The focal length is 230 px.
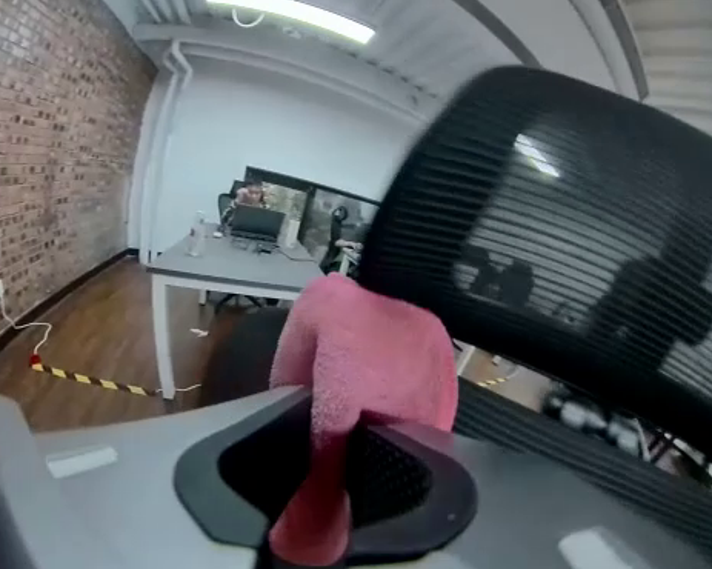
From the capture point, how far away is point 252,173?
2.372m

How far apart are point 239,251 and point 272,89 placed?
2.241m

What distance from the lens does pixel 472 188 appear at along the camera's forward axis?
80mm

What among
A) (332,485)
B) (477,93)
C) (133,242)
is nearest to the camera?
(477,93)

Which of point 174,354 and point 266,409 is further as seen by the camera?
point 174,354

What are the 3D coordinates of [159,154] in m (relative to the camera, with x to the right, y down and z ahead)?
(-2.106, -1.420, 1.790)

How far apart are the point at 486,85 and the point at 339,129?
9.996 feet

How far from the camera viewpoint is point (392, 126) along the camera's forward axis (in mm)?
2698

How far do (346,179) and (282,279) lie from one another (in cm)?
227.2

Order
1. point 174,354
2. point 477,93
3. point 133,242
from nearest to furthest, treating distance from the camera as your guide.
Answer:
point 477,93 → point 174,354 → point 133,242

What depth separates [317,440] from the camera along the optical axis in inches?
3.59

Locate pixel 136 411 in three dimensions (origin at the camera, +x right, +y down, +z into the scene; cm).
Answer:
(-105.5, 63.8, 76.4)

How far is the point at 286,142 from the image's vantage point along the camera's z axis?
7.737 ft

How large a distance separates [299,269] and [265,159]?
1964 mm

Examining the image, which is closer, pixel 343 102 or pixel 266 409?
pixel 266 409

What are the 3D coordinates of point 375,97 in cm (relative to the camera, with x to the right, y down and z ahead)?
(27.0, -211.6, 221.0)

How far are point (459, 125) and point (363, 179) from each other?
3.098 m

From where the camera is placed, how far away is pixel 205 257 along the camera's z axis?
923mm

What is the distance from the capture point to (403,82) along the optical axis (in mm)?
2191

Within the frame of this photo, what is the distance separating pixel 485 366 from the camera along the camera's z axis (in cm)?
224.0

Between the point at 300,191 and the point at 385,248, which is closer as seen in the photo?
the point at 385,248

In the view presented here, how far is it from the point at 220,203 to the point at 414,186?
225.2 cm

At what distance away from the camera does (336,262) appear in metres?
2.419
